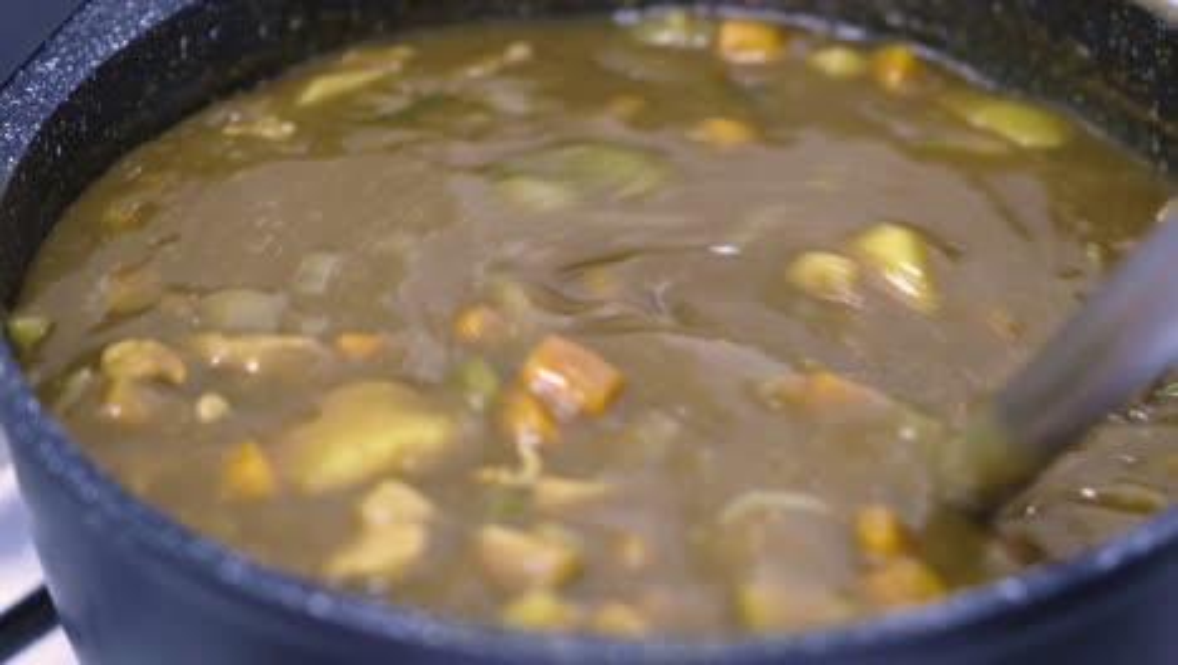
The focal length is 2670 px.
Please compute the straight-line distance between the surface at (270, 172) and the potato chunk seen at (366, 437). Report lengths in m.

0.114 m

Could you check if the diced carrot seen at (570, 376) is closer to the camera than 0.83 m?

yes

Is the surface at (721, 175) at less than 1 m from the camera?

yes

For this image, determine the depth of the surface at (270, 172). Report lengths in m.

0.618 m

